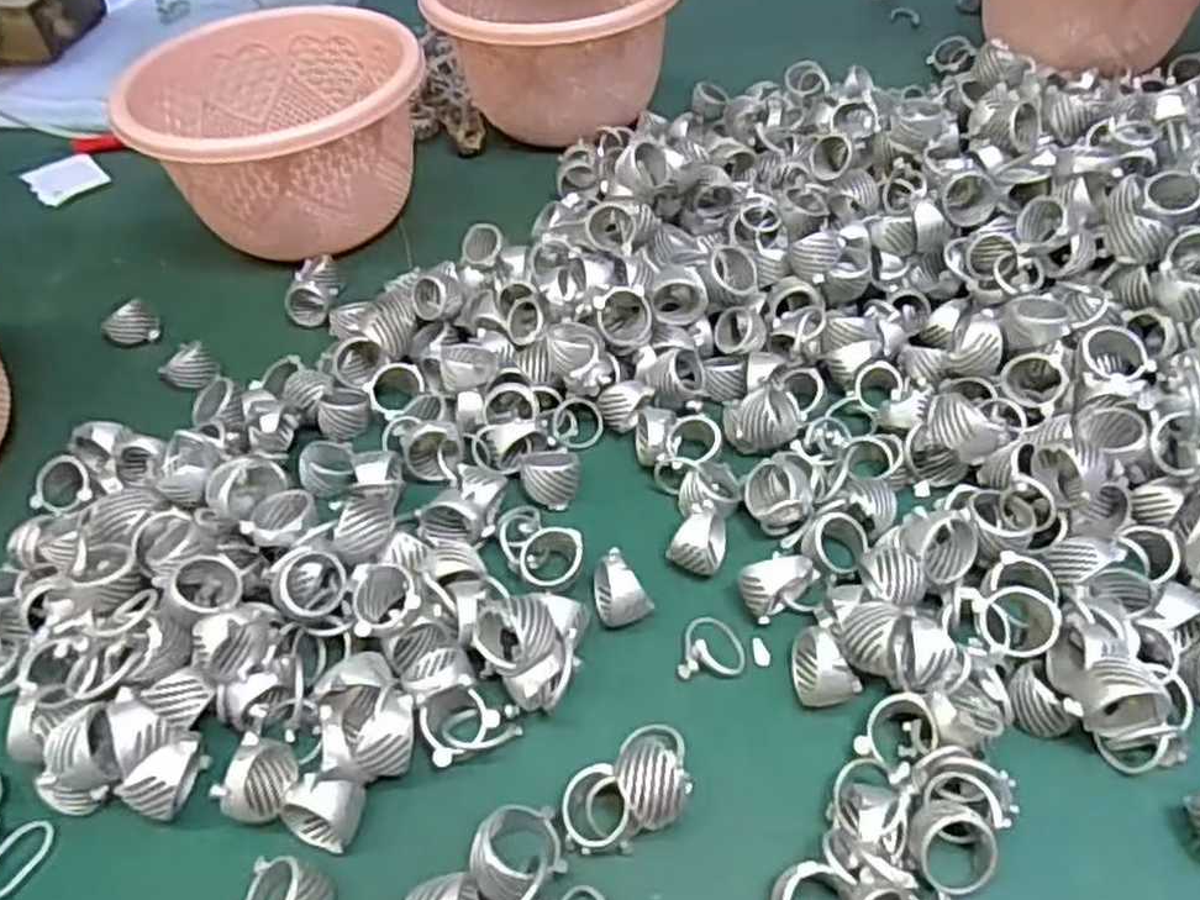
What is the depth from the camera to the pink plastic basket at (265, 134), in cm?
48.8
